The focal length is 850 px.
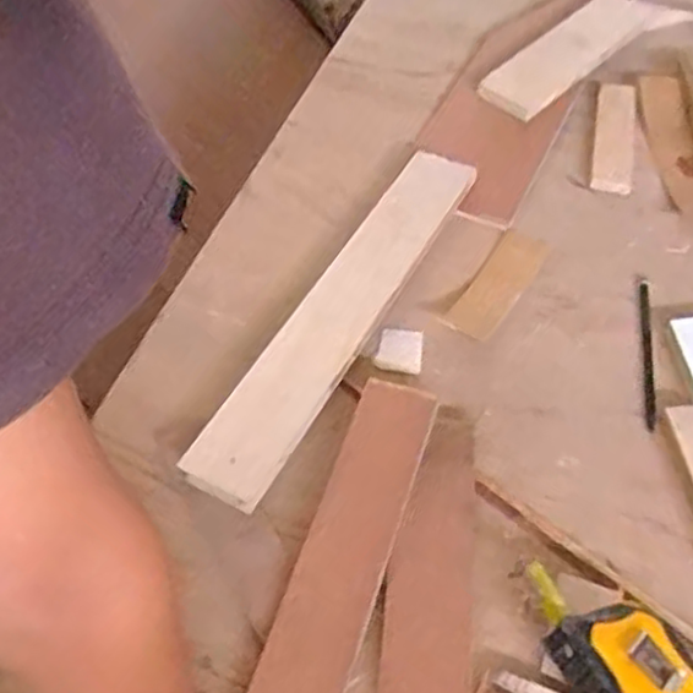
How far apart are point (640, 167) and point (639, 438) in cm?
32.5

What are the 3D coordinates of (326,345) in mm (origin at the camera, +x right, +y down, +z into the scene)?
(-17, -1, 716)

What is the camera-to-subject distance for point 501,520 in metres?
0.635

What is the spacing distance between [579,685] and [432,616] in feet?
0.340

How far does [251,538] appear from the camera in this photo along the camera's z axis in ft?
2.009

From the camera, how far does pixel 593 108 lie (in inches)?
36.05

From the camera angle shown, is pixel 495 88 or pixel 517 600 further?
pixel 495 88

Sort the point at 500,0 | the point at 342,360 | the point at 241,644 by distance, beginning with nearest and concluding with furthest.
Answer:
1. the point at 241,644
2. the point at 342,360
3. the point at 500,0

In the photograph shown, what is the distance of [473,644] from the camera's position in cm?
57.6

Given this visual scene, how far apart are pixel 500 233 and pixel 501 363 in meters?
0.145

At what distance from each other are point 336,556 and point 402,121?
1.655 feet

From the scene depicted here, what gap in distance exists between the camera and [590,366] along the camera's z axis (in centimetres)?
73.2

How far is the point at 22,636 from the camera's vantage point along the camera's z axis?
0.292m

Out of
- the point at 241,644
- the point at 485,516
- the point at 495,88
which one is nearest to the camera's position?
the point at 241,644

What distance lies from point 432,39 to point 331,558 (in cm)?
72.6

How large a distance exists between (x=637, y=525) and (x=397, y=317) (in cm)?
26.2

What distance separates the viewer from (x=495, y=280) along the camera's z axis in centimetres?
75.9

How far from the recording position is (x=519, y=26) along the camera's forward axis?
3.631 feet

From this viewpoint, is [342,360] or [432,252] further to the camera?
[432,252]

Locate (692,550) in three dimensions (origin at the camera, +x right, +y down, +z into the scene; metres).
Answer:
(0.250, 0.147, 0.627)

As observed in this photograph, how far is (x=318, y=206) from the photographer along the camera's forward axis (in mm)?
832

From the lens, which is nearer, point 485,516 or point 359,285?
point 485,516

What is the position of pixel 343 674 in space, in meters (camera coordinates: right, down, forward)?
(-0.002, 0.211, 0.553)
